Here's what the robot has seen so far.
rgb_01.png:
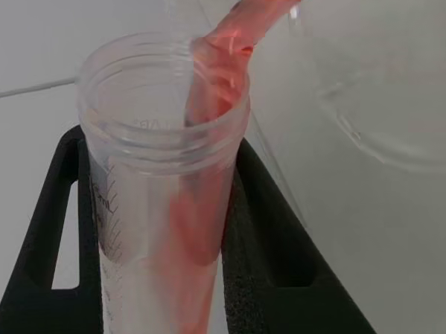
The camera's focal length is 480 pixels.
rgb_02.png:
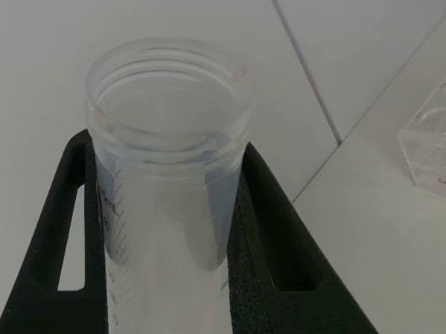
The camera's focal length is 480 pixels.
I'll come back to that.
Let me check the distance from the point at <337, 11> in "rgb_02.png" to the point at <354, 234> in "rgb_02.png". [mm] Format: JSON {"value_mm": 211}
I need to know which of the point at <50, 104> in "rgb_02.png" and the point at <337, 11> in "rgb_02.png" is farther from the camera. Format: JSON {"value": "point at <337, 11> in \"rgb_02.png\""}
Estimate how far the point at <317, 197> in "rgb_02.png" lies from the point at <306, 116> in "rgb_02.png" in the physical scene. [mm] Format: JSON {"value_mm": 86}
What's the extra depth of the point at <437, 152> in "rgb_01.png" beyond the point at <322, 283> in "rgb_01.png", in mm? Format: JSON {"value_mm": 188}
